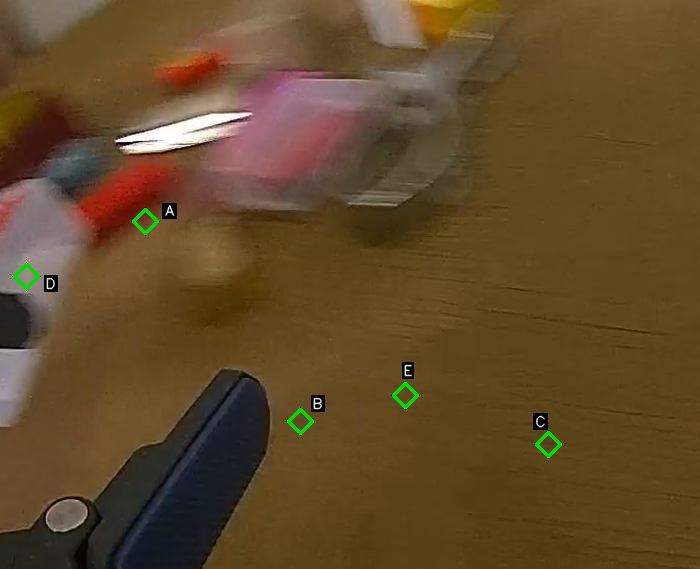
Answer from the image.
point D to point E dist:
144 millimeters
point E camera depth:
189 millimeters
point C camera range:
158 millimeters
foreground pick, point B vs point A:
point B
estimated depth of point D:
218 millimeters
